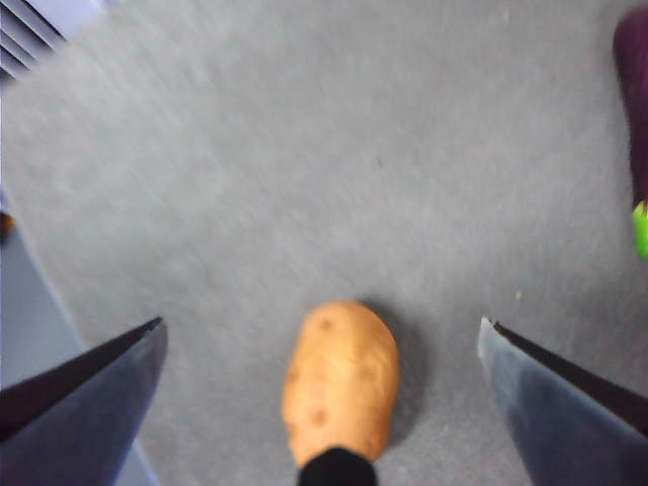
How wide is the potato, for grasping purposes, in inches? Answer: 2.3
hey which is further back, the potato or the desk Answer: desk
